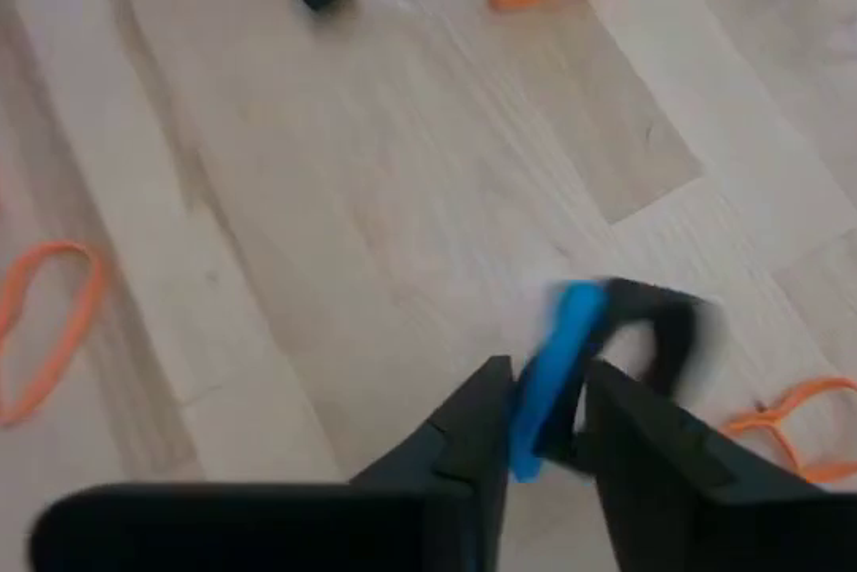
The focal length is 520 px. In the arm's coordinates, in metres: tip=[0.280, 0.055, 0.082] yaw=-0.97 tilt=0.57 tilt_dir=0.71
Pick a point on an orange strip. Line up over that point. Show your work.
Orange strip: at (764, 420)
Going straight down, the gripper lands at: (548, 385)
Error right in the image ≈ 0.083 m
Error up in the image ≈ -0.013 m
Image right, in the arm's axes = (cos(yaw), sin(yaw)) = (cos(-0.97), sin(-0.97)) = (0.565, -0.825)
Image up, in the arm's axes = (-sin(yaw), cos(yaw)) = (0.825, 0.565)
Move = error right × image right + error up × image up = 0.083 × (0.565, -0.825) + (-0.013) × (0.825, 0.565) = (0.036, -0.076) m
Target = tip + move = (0.280, 0.055) + (0.036, -0.076) = (0.316, -0.021) m
Distance to move = √(0.036² + (-0.076)²) = 0.084 m
Lined up already (within 0.02 m)? 0.084 ≥ 0.02, so no
